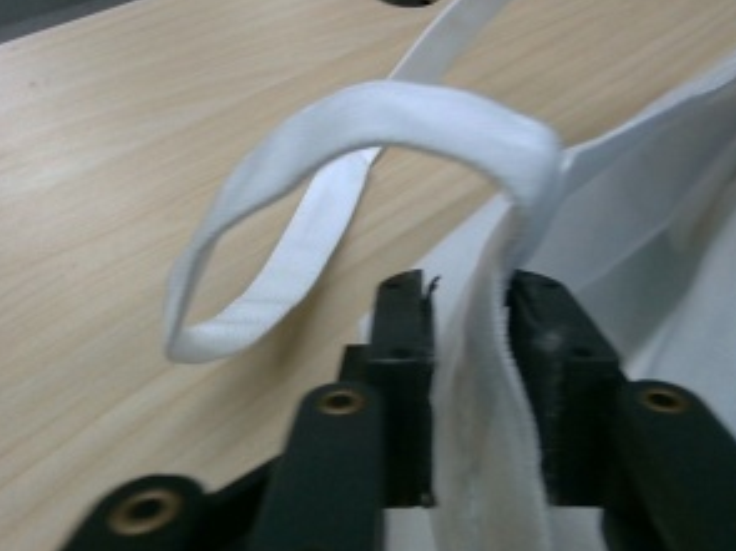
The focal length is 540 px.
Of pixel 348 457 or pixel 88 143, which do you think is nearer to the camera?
pixel 348 457

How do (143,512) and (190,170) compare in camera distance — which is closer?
(143,512)

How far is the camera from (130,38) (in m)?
0.330

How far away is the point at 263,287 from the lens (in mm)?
225

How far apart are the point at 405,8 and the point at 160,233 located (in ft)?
0.718

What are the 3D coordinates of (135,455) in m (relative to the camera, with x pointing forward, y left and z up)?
(0.193, 0.078, -0.061)

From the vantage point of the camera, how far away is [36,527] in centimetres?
18.1

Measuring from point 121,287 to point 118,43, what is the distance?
174 millimetres

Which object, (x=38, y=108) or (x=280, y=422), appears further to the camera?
(x=38, y=108)

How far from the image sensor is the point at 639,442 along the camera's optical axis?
0.198 ft

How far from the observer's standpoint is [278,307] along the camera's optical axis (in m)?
0.215

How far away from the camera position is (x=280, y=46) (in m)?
0.327

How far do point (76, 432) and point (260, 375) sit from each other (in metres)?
0.064

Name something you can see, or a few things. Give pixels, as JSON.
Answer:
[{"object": "white bag fabric", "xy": [482, 390]}, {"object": "looped bag handle", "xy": [370, 115]}]

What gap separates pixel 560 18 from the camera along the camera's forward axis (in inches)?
13.48

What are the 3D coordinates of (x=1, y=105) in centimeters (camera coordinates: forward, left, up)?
(29.7, 18.6, 8.7)

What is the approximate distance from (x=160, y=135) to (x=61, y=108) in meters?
0.058

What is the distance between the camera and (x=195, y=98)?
0.982 feet
